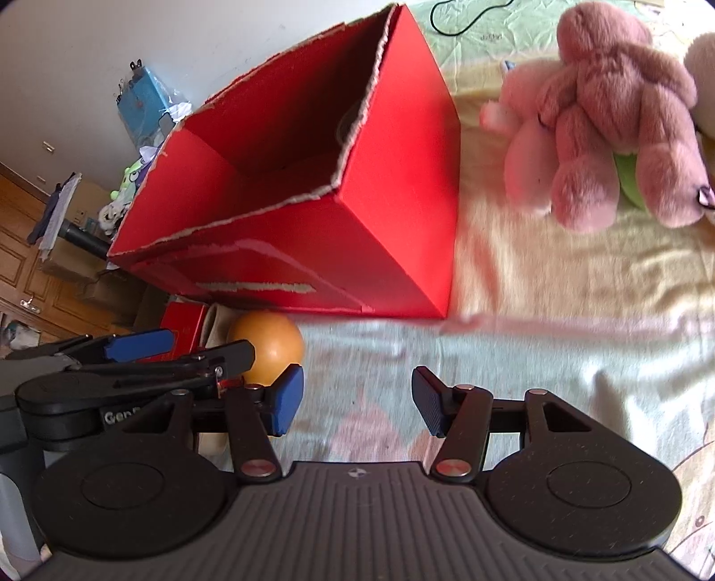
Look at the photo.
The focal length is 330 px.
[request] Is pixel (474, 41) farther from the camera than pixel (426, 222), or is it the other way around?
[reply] Pixel (474, 41)
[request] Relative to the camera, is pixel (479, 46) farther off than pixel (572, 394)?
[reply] Yes
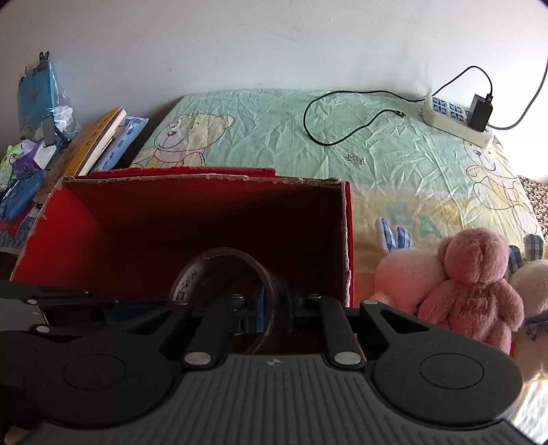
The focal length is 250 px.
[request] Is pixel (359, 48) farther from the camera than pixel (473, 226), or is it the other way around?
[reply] Pixel (359, 48)
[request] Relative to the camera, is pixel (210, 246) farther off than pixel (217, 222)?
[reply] Yes
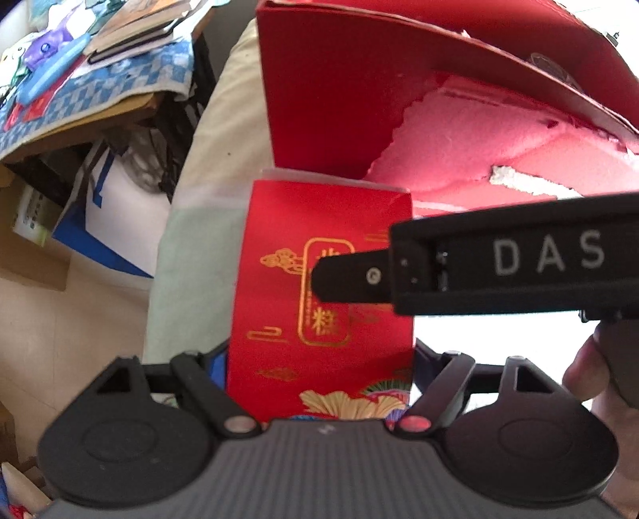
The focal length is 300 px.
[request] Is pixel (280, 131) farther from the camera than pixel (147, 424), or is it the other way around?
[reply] Pixel (280, 131)
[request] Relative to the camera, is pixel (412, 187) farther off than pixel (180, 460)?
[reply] Yes
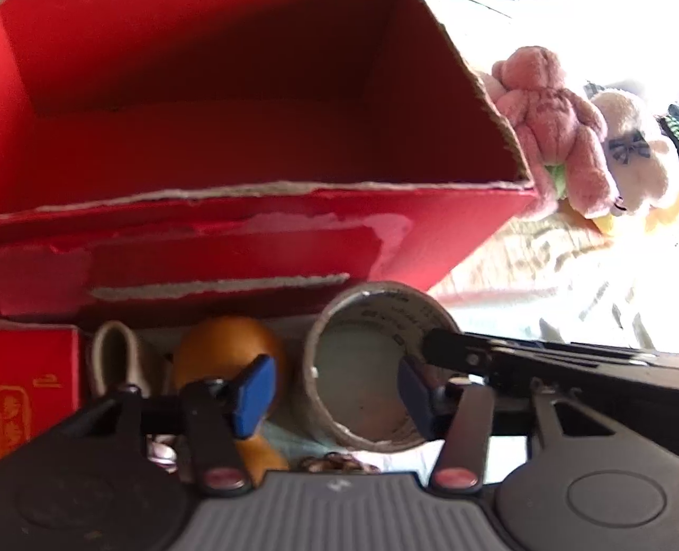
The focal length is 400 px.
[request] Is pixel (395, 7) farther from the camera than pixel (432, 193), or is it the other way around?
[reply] Pixel (395, 7)
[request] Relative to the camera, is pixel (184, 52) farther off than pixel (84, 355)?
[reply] Yes
